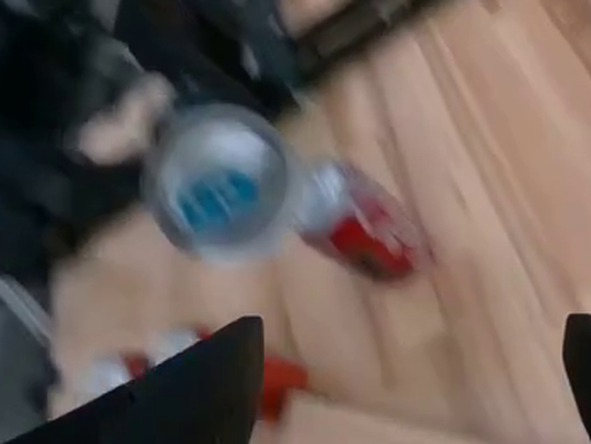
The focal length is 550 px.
Prompt: Pick the farther one: the point at (561, 221) or the point at (383, 285).
Response: The point at (383, 285)

Prompt: How far away from the viewer does the point at (176, 431) sit (millimetres)?
Response: 72 millimeters

Prompt: Give the depth of the point at (446, 309) relative to the camera. Give it in millimetres.
Response: 419 millimeters

